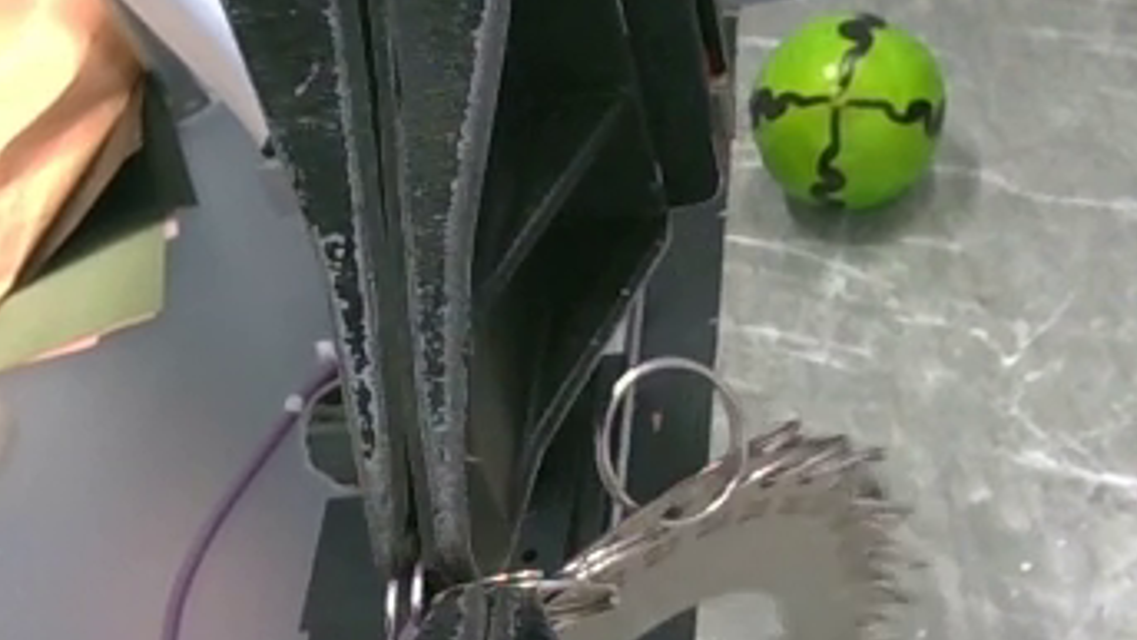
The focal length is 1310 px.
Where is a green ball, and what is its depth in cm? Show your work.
Pixel: (846, 111)
Endpoints: (750, 111), (943, 111)
Size in pixels = 943 - 750 = 193 px
Physical size ≈ 7.9 cm
Distance = focal length × physical size / size in pixels = 1310 × 7.9 / 193 = 53.6 cm
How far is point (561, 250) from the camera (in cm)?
19.1
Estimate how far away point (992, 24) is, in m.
0.630
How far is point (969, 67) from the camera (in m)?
0.618
